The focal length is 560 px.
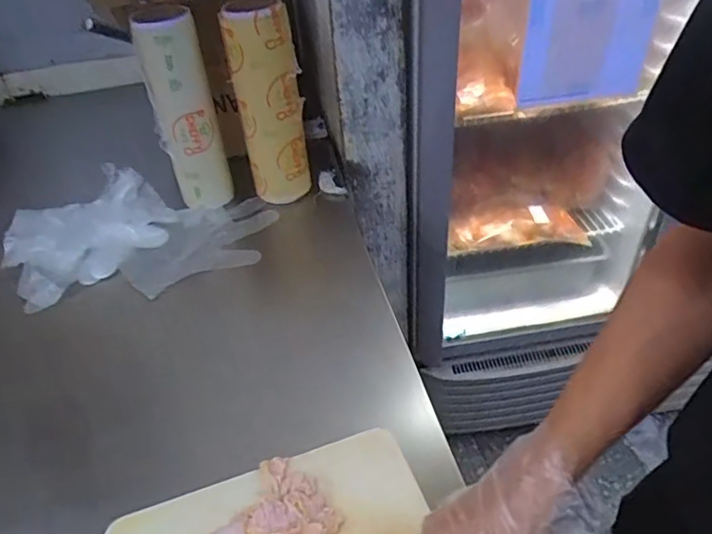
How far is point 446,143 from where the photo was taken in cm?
103.4

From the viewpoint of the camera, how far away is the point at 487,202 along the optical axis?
1.262m

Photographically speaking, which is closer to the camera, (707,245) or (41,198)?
(707,245)

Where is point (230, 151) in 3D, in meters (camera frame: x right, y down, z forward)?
(-0.257, -0.237, 1.137)

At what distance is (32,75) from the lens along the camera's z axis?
1447mm

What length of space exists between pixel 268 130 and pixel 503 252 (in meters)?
0.638

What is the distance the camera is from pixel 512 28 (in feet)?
3.548

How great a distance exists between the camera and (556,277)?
52.81 inches

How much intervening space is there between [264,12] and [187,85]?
0.163 meters

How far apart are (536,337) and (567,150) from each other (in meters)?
0.445

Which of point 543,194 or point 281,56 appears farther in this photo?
point 543,194

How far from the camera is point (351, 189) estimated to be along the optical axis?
104.1cm

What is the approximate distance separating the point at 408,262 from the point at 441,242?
8.4 centimetres

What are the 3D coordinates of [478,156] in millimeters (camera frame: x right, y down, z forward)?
(246, -223, 1130)

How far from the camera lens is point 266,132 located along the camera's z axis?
873mm

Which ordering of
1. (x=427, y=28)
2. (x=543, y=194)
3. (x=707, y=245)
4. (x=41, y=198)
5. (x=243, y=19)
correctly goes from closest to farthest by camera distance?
1. (x=707, y=245)
2. (x=243, y=19)
3. (x=427, y=28)
4. (x=543, y=194)
5. (x=41, y=198)

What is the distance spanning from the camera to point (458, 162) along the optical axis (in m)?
1.103

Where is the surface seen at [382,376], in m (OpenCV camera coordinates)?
(0.059, 0.245, 1.255)

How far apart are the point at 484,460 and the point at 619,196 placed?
747 millimetres

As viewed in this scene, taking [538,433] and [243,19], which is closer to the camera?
[538,433]

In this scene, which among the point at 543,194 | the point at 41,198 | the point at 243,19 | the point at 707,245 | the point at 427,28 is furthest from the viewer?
the point at 41,198

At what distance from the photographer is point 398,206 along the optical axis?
1.084 m

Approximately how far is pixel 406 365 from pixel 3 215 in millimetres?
1279
